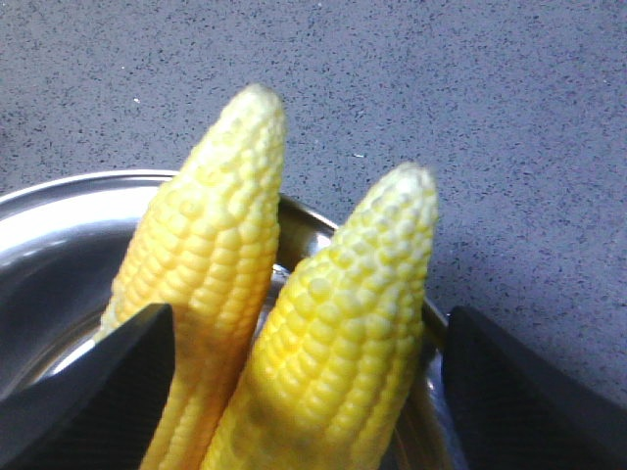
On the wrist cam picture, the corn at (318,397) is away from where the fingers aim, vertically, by 0.011 m down.
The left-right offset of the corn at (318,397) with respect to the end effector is 0.001 m right.
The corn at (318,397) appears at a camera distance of 0.118 m.
